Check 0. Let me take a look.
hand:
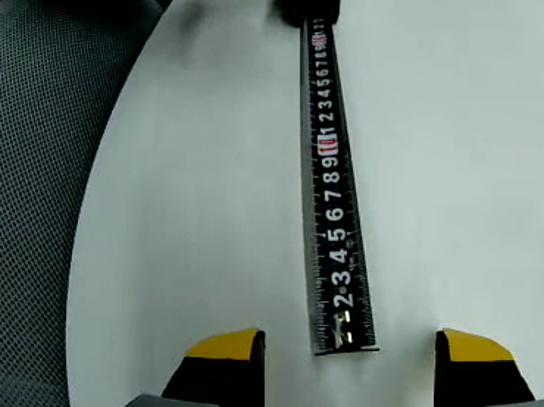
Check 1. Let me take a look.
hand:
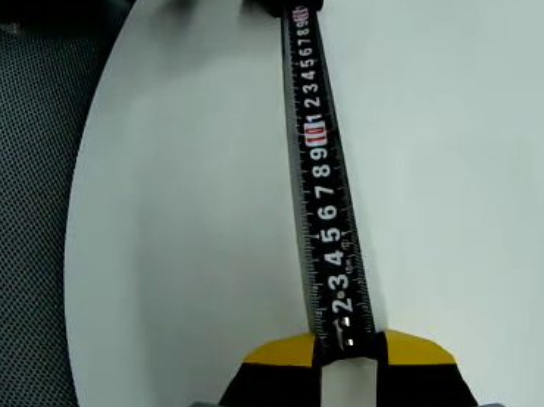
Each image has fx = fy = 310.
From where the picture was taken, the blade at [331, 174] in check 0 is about 14.4 cm away.
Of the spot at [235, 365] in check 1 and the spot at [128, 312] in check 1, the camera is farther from the spot at [128, 312] in check 1.
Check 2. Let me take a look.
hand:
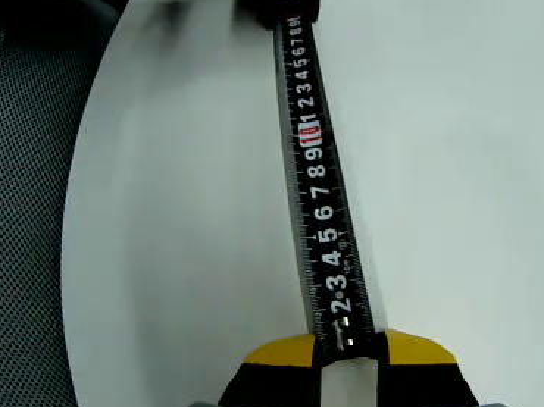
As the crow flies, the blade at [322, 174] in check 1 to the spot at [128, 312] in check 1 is 12.9 cm.
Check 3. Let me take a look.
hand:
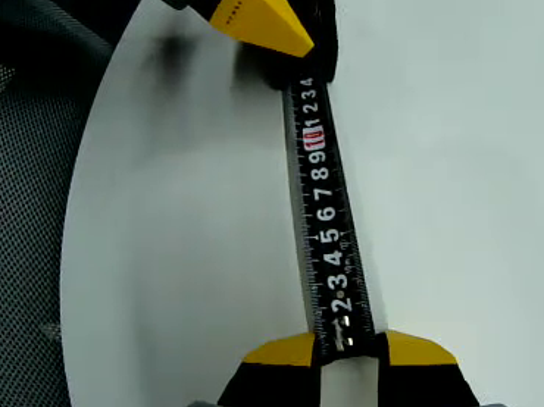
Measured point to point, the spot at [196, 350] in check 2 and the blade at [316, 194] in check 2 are 9.5 cm apart.
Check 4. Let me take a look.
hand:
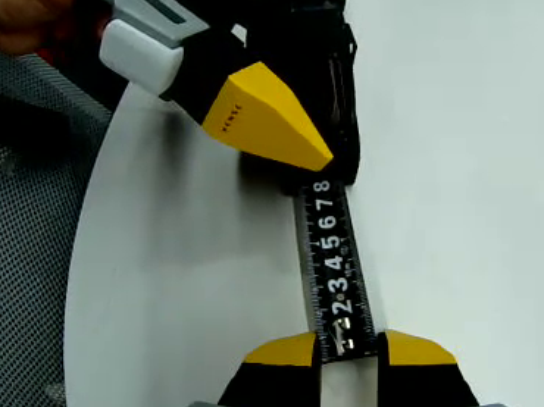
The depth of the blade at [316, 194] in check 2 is 12.6 cm.
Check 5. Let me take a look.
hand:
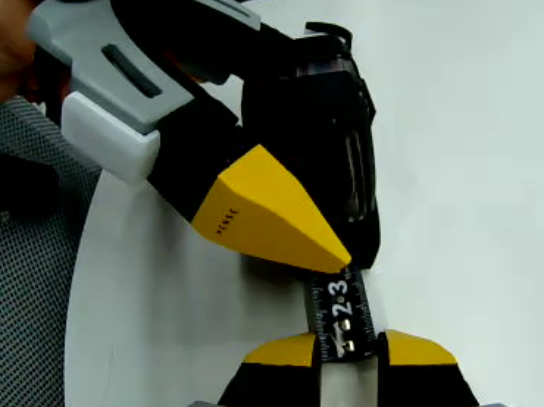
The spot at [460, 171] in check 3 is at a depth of 13.1 cm.
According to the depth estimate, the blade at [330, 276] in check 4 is 11.7 cm from the camera.
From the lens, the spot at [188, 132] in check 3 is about 18.0 cm away.
